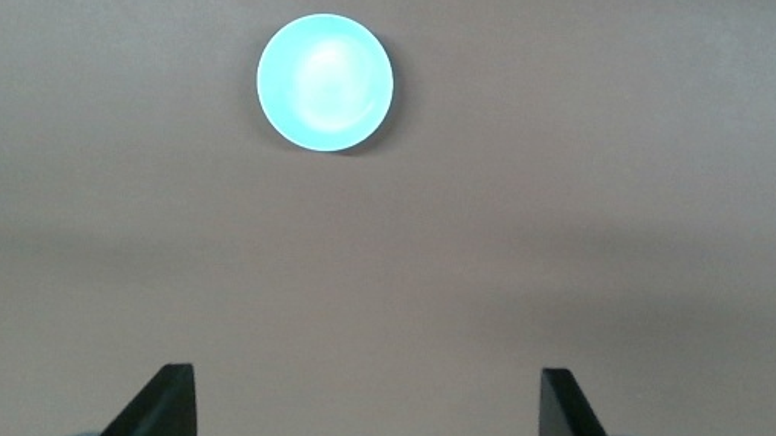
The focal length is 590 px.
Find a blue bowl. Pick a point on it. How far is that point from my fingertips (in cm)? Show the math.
Where the fingertips would meet: pixel (373, 381), depth ~ 16.4 cm
Blue bowl: pixel (327, 83), depth ~ 55.8 cm
Ahead = object depth - fingertip depth = 55.8 - 16.4 = 39.4 cm
Right of the fingertips ~ -7.0 cm
Down from the fingertips ~ -13.9 cm
Straight-line distance = sqrt(ahead**2 + right**2 + down**2) = sqrt(39.4**2 + (-7.0)**2 + (-13.9)**2) = 42.4 cm
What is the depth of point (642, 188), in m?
0.579
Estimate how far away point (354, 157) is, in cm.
57.6
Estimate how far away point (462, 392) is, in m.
0.608
